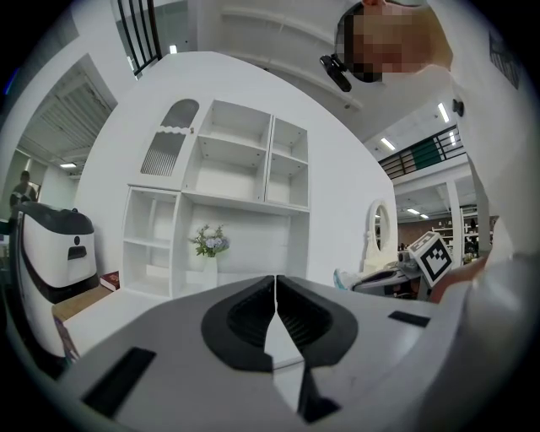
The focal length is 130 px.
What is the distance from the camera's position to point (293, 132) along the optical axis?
873 millimetres

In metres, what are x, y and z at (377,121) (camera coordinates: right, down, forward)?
(3.840, -3.448, 3.225)

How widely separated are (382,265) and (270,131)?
159.9 cm

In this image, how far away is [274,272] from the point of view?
881 millimetres

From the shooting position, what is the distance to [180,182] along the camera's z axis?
1.647ft

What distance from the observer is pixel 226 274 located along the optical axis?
0.747 m

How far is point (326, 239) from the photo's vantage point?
102.1 cm

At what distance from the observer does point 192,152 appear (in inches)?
21.76

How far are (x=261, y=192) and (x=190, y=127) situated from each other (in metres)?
0.536

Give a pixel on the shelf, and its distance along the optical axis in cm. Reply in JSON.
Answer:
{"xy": [226, 202], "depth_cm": 65.5}

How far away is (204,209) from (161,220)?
0.309 meters

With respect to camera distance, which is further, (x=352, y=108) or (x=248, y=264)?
(x=352, y=108)

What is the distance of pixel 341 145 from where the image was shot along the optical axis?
1.293 m

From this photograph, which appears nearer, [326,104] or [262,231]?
[262,231]

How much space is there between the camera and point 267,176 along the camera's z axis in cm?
68.1

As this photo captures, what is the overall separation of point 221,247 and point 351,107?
5937 mm

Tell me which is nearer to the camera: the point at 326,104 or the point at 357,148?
the point at 357,148

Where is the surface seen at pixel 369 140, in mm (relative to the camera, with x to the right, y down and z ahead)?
(3807, -2922, 3852)
